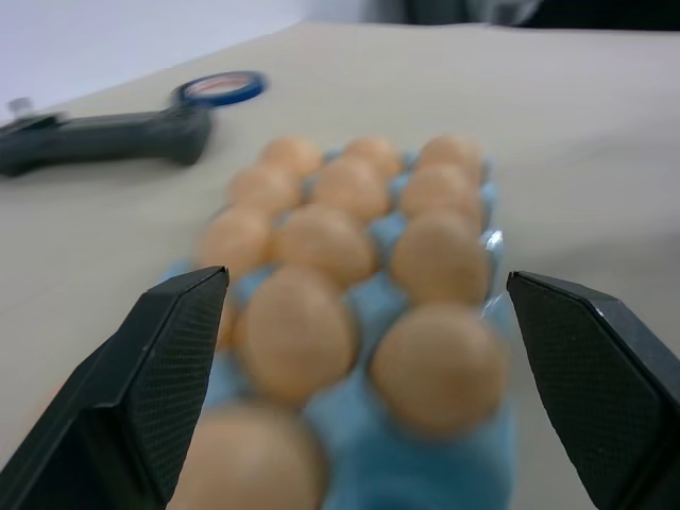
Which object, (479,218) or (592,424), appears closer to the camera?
(592,424)

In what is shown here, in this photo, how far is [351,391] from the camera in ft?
0.450

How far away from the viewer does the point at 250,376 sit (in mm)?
147

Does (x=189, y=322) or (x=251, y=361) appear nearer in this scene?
(x=189, y=322)

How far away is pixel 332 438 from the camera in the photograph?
12.4cm

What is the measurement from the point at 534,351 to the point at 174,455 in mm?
74

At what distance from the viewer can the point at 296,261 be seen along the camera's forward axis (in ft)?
0.621

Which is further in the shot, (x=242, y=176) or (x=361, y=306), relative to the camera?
(x=242, y=176)

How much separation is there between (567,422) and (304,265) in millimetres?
127

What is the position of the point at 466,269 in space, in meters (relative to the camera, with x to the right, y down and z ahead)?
(0.054, 0.006, 0.179)

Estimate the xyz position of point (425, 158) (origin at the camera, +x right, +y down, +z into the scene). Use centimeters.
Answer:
(5.3, -6.0, 25.7)

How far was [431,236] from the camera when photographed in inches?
7.42

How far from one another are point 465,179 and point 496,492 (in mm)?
169

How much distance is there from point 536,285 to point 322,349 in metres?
0.074

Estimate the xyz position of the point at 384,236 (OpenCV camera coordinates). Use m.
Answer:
(0.022, -0.010, 0.207)

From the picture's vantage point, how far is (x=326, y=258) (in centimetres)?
18.4

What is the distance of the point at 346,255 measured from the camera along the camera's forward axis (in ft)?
0.604

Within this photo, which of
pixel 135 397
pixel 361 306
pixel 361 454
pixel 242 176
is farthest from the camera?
pixel 242 176

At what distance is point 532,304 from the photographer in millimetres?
92

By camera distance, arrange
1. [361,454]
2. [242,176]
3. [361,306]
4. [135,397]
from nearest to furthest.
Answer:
[135,397], [361,454], [361,306], [242,176]

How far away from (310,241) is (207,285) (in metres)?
0.103

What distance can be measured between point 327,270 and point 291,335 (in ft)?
0.149

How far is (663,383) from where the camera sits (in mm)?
59
